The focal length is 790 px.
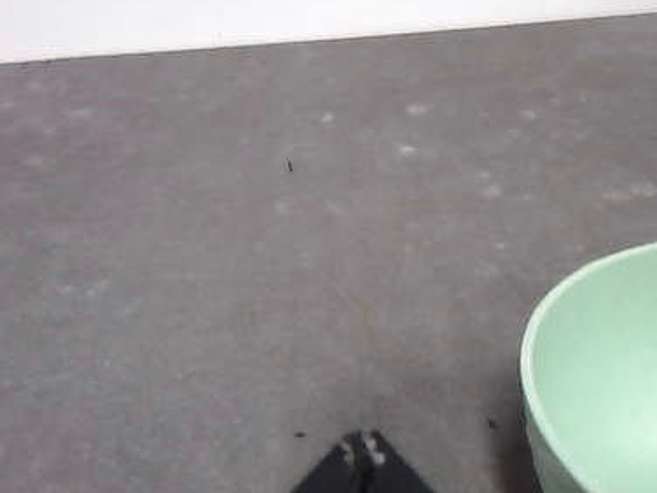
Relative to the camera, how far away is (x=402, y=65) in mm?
692

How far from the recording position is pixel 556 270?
391 millimetres

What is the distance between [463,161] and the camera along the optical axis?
1.681 ft

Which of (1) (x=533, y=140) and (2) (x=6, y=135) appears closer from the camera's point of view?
(1) (x=533, y=140)

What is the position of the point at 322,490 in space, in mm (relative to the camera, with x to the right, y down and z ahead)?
(-1, 33, 105)

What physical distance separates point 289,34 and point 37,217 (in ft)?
1.229

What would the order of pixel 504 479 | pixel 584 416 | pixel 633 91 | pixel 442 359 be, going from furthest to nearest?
pixel 633 91 > pixel 442 359 > pixel 504 479 > pixel 584 416

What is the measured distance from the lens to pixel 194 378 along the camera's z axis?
0.339 metres

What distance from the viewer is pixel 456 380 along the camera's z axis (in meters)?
0.324

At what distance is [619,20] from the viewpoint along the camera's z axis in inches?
30.03

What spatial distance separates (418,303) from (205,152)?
23.9 cm

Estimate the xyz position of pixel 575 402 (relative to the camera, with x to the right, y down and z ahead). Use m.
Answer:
(0.078, 0.049, 0.245)

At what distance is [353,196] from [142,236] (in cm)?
12.6

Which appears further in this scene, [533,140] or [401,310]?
[533,140]

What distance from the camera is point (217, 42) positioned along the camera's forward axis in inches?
30.72

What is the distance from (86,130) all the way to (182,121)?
71 millimetres

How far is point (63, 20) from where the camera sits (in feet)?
2.504

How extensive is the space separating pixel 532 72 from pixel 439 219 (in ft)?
0.850

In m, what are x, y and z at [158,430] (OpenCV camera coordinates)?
(-0.067, 0.073, 0.312)

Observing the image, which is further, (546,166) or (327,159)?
(327,159)

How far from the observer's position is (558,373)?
23.7 cm

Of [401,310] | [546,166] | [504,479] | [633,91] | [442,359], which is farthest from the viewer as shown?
[633,91]

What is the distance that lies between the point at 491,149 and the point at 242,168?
165 millimetres
